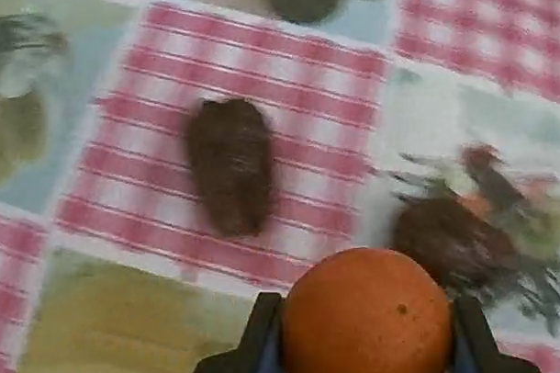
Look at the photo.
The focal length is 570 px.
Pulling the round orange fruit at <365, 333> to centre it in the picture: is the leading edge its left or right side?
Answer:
Left.
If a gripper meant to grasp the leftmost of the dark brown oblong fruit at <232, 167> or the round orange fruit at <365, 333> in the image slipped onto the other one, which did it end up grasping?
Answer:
The round orange fruit.
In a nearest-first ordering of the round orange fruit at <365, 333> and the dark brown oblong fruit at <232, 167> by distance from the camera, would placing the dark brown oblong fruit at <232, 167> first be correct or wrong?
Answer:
Wrong.
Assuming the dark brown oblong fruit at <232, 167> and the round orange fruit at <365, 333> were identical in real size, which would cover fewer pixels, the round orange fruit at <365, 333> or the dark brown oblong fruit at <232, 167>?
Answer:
The dark brown oblong fruit.
